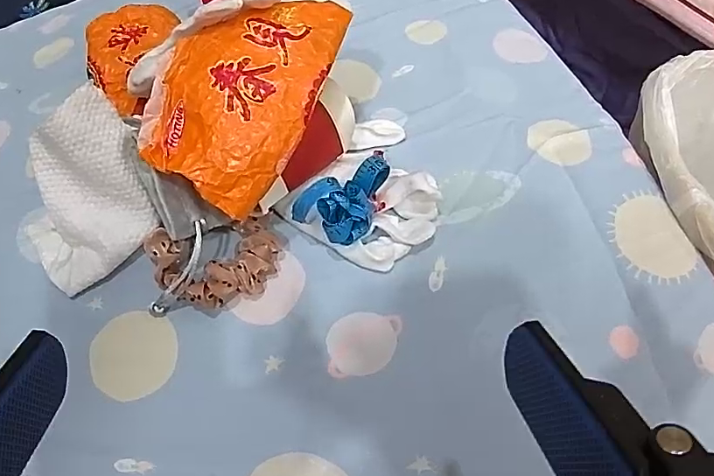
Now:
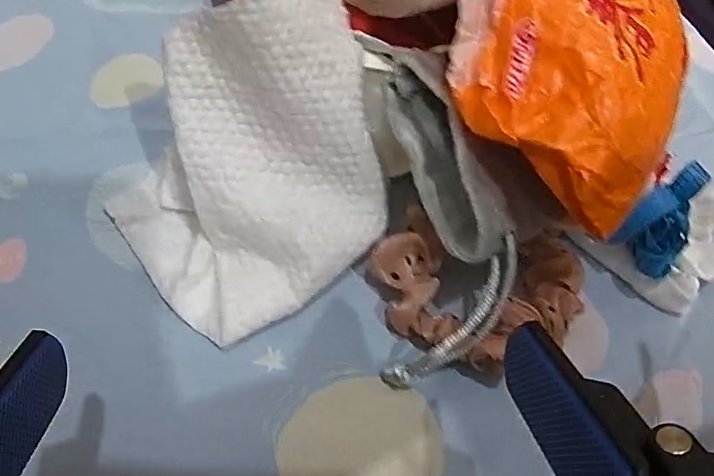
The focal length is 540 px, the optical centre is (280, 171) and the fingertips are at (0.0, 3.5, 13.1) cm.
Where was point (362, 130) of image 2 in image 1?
[127, 174]
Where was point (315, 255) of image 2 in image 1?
[109, 245]
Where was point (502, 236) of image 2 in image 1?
[192, 225]
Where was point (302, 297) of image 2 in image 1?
[107, 268]
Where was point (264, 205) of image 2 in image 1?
[83, 221]
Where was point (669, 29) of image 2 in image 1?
[299, 73]
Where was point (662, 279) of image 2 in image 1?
[353, 245]
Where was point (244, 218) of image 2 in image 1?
[75, 229]
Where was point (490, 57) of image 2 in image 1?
[159, 127]
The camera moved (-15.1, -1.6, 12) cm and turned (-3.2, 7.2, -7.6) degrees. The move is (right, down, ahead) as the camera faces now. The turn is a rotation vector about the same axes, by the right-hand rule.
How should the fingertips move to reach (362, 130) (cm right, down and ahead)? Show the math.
In image 1: (127, 174)
Lens distortion: small
Without the rotation = (127, 174) rotated by (3.2, -7.2, 7.6) degrees = (53, 117)
Parallax in x = 53 - 362 = -309 px
Pixels from centre = 53 - 280 = -227 px
Depth = (focal length * move right - pixels from centre * move ahead) / parallax = (540 * (-15.1) - (-227) * 12) / (-309) = (-8154 - (-2724)) / (-309) = -5430 / (-309) = 17.6 cm
Right of the camera = (x - centre x) * depth / focal length = (362 - 280) * 17.6 / 540 = 2.7 cm
Down from the camera = (y - centre y) * depth / focal length = (130 - 171) * 17.6 / 540 = -1.3 cm
From the fingertips = (right, down, depth) - fingertips = (2.7, -1.3, 17.6) - (0.0, 3.5, 13.1) = (2.7, -4.8, 4.5) cm
Would the fingertips close on that exact spot? no
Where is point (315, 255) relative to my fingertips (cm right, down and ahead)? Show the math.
In image 1: (109, 245)
Lens distortion: small
Without the rotation = (109, 245) rotated by (3.2, -7.2, 7.6) degrees = (25, 189)
Parallax in x = 25 - 315 = -290 px
Pixels from centre = 25 - 280 = -255 px
Depth = (focal length * move right - pixels from centre * move ahead) / parallax = (540 * (-15.1) - (-255) * 12) / (-290) = (-8154 - (-3060)) / (-290) = -5094 / (-290) = 17.6 cm
Right of the camera = (x - centre x) * depth / focal length = (315 - 280) * 17.6 / 540 = 1.1 cm
Down from the camera = (y - centre y) * depth / focal length = (255 - 171) * 17.6 / 540 = 2.7 cm
From the fingertips = (right, down, depth) - fingertips = (1.1, 2.7, 17.6) - (0.0, 3.5, 13.1) = (1.1, -0.8, 4.5) cm
Would the fingertips close on that exact spot? no
